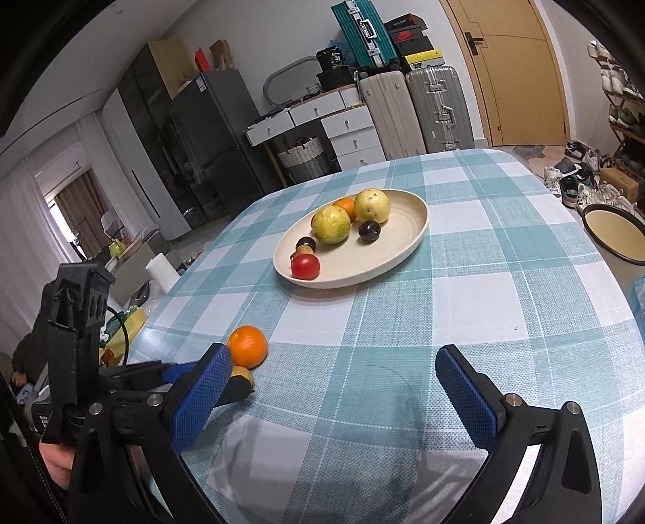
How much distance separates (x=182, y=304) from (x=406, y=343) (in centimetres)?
37.8

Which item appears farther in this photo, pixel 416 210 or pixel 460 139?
pixel 460 139

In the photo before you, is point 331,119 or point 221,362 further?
point 331,119

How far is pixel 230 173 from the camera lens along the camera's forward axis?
6.287ft

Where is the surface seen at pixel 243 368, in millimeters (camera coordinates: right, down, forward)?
(-78, 77, 194)

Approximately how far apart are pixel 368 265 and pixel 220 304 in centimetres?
21.2

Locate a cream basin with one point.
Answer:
(612,233)

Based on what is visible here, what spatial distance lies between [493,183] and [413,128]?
1375 mm

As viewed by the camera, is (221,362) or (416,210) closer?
(221,362)

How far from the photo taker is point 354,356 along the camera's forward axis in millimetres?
186

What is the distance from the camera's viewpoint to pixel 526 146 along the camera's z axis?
1.427 meters

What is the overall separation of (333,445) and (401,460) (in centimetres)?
4.7

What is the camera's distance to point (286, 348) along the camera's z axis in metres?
0.218

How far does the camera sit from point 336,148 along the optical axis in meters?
1.616

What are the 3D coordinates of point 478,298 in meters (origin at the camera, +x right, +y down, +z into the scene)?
(0.119, 0.016, 0.180)

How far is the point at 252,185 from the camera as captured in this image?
1956 mm

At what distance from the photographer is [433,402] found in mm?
136

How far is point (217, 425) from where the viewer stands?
17.4 cm
